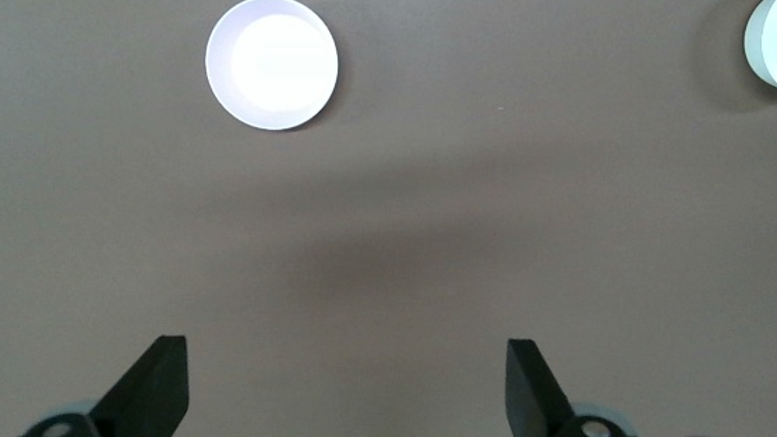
- From the tips of the fingers, how far forward along the approach axis is the white bowl located at (272, 62)?
- 14.6 inches or so.
- Is the white bowl located at (272, 62) leftwards compared to the claw?
- yes
